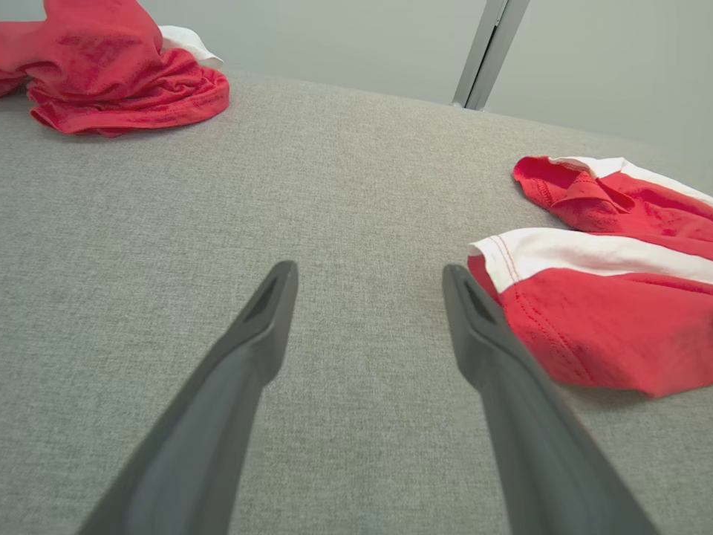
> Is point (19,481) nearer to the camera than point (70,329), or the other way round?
Point (19,481), it seems.
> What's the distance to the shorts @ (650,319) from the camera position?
About 178 mm from the camera.
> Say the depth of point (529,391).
About 67 mm from the camera.
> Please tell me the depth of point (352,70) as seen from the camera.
Approximately 722 mm.
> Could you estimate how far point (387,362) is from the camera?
I'd estimate 189 mm.
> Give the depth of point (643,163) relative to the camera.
The depth is 407 mm.
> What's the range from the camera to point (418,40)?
Somewhere near 680 mm.
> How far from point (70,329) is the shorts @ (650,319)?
Around 285 mm, point to point.
